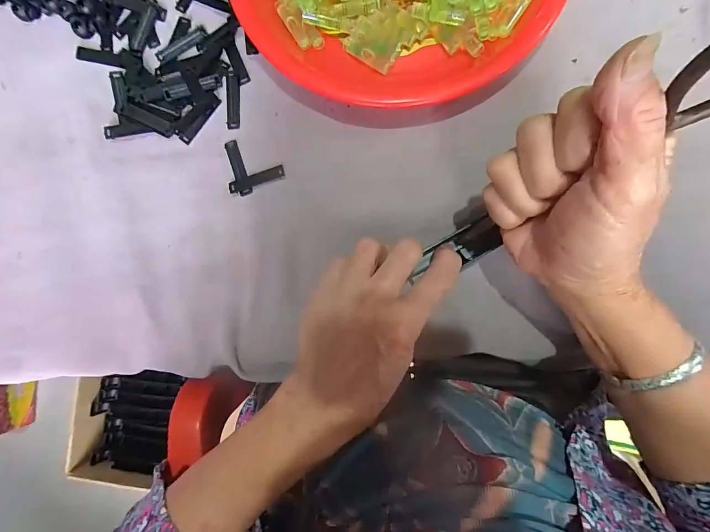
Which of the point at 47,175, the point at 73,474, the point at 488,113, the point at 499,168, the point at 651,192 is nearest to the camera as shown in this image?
the point at 651,192

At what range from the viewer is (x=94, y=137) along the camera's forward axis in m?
0.287

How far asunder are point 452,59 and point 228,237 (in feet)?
0.740

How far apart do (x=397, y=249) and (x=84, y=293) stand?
26.5 cm

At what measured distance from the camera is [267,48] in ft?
0.861

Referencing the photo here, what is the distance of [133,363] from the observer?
28.5 cm

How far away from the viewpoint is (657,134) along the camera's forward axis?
0.129 meters

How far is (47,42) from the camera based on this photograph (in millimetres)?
299

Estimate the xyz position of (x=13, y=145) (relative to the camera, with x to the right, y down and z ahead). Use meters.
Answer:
(-0.290, -0.102, 0.295)

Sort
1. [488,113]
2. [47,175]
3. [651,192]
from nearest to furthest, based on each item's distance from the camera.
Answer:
[651,192] < [488,113] < [47,175]

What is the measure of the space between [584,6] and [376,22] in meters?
0.162

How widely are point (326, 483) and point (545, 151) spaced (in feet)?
0.904

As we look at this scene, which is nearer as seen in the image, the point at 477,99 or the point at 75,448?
the point at 477,99

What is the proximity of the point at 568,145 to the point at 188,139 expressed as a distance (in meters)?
0.274

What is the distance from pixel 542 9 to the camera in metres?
0.253

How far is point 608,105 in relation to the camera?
131 mm

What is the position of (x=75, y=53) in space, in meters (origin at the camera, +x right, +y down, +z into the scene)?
(-0.239, -0.182, 0.297)

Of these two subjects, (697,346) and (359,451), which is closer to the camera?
(697,346)

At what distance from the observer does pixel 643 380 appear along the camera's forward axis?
19.6 cm

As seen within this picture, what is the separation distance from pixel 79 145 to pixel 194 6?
0.152 m

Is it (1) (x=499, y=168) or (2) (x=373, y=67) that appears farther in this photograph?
(2) (x=373, y=67)

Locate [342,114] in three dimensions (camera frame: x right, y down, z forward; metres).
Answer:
(-0.009, -0.119, 0.271)

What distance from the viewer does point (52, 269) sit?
0.960 feet
